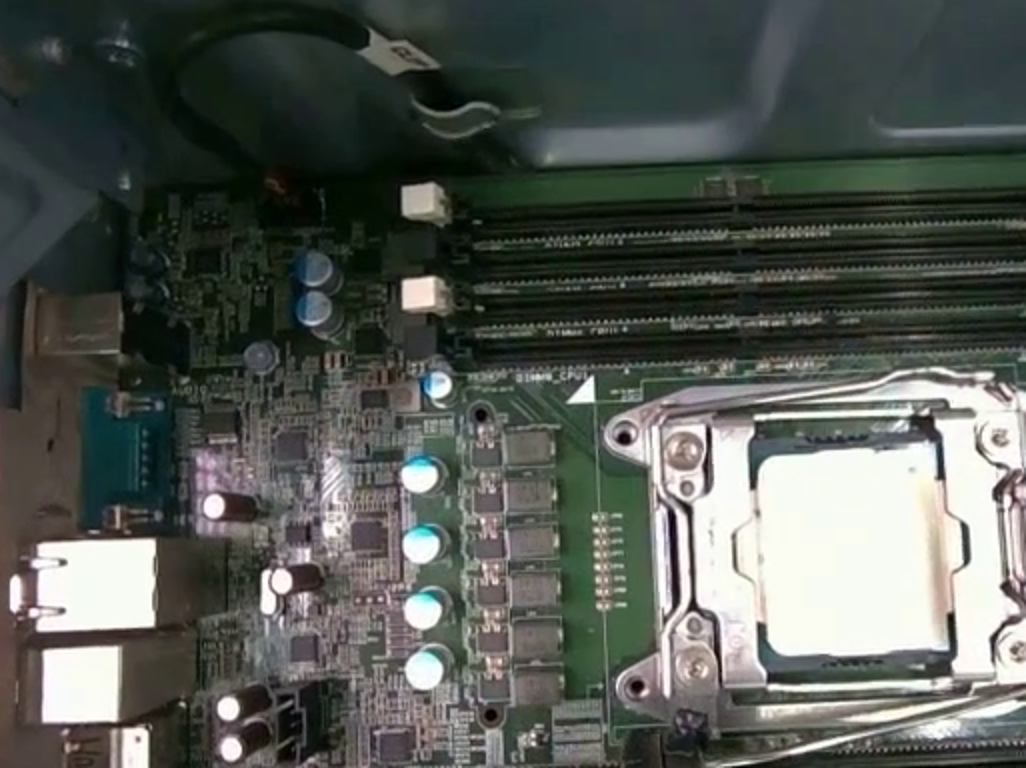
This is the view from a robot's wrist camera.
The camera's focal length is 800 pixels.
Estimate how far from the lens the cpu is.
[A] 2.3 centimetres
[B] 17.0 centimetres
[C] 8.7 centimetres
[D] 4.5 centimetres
B
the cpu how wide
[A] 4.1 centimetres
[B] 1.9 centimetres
A
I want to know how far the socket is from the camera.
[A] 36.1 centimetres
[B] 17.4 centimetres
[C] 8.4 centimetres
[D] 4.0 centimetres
B
